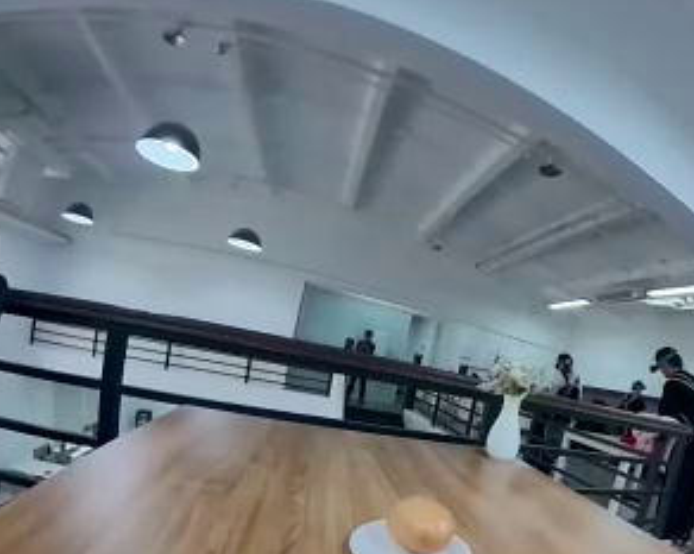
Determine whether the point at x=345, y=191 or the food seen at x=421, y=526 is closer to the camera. The food seen at x=421, y=526
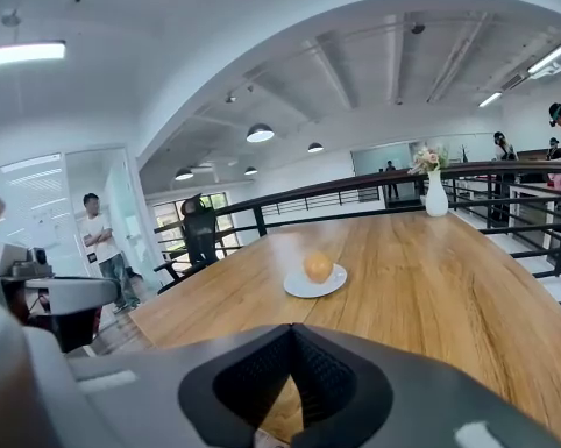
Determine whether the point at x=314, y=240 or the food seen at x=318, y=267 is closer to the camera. The food seen at x=318, y=267
